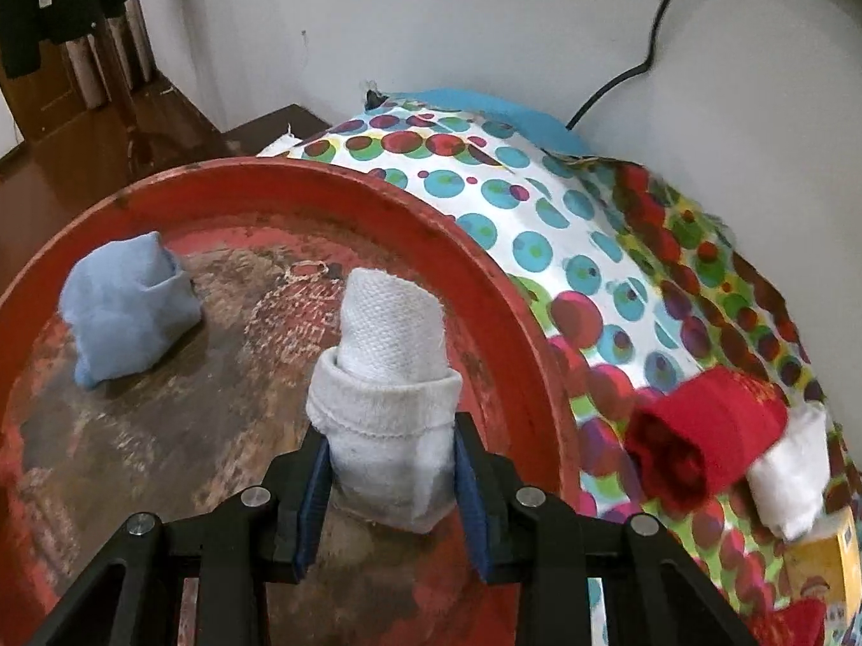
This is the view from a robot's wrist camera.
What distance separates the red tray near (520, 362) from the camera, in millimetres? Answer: approximately 155 millimetres
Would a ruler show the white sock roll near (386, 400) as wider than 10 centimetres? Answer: no
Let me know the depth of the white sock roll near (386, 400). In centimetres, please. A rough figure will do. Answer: approximately 9 centimetres
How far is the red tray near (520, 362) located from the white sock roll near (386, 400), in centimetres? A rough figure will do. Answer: approximately 8 centimetres
